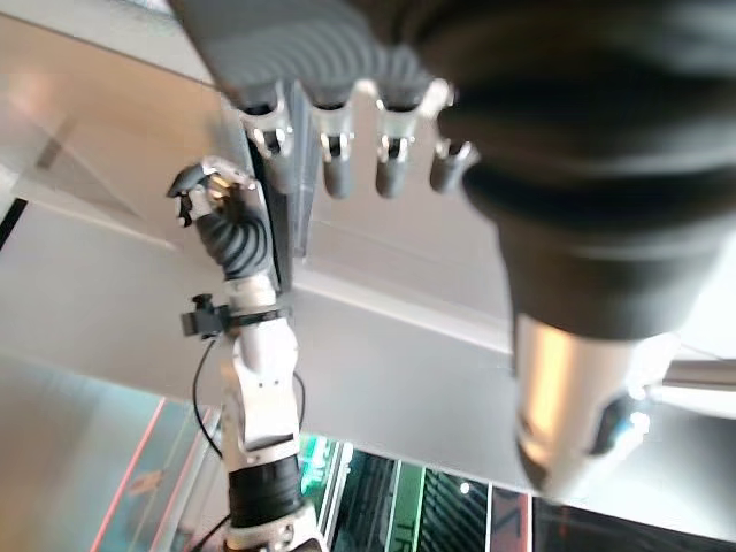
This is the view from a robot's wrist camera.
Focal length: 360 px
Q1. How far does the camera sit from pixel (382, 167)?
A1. 220mm

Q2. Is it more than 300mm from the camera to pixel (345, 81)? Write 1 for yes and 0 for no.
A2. 0

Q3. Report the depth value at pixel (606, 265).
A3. 67mm

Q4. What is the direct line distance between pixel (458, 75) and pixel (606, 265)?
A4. 44mm

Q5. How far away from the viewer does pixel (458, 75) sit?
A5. 64mm

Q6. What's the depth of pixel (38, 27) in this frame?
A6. 296mm

